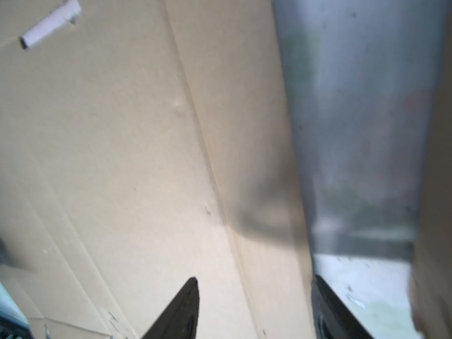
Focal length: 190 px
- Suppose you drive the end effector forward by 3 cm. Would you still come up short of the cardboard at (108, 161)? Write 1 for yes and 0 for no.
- 1
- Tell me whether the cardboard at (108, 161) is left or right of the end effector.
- Left
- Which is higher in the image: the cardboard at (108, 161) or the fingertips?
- The cardboard at (108, 161)
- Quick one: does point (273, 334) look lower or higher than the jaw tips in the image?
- Lower
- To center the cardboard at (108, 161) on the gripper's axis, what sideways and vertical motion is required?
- 9.4 cm left and 3.9 cm up
